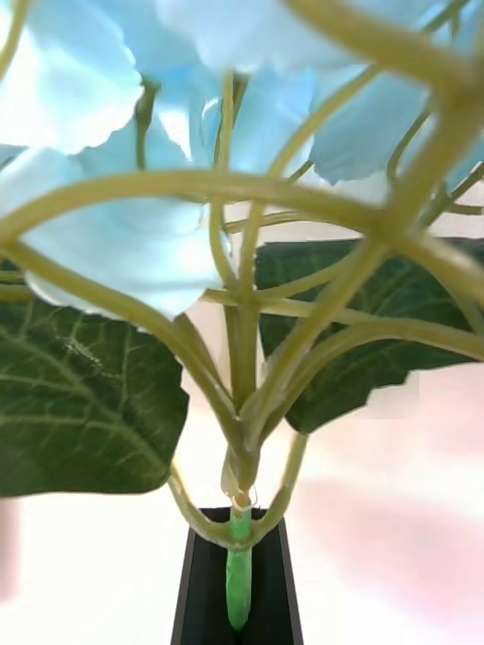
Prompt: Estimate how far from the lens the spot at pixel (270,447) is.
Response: 6.4 inches.

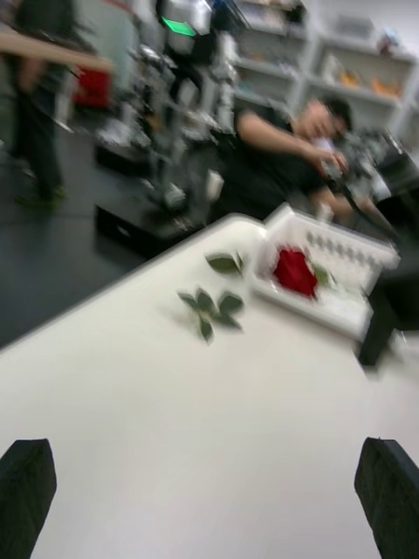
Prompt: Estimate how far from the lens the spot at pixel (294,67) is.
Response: 188.0 inches.

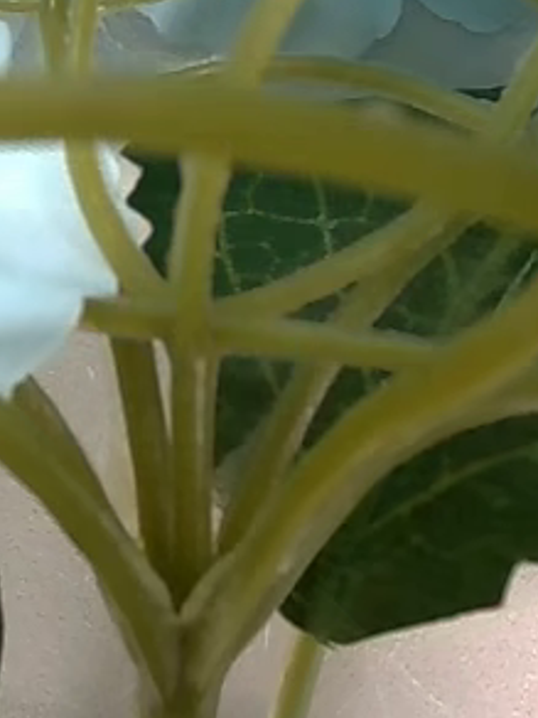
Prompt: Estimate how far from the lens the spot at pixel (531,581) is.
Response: 4.2 inches.

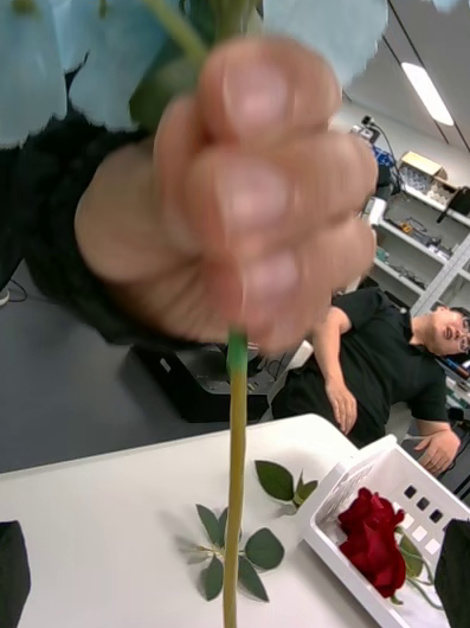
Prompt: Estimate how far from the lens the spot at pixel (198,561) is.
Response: 19.1 inches.

